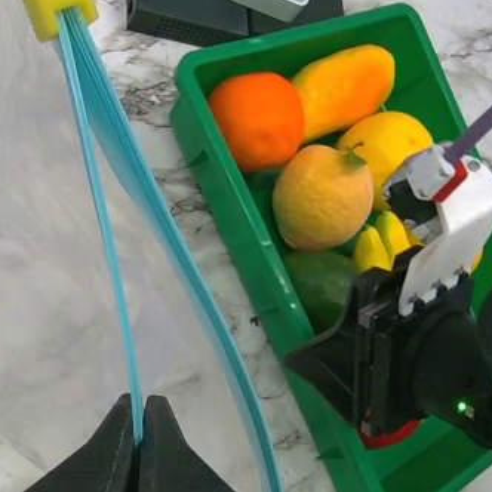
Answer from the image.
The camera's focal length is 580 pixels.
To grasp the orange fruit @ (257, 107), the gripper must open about 2.5 inches.
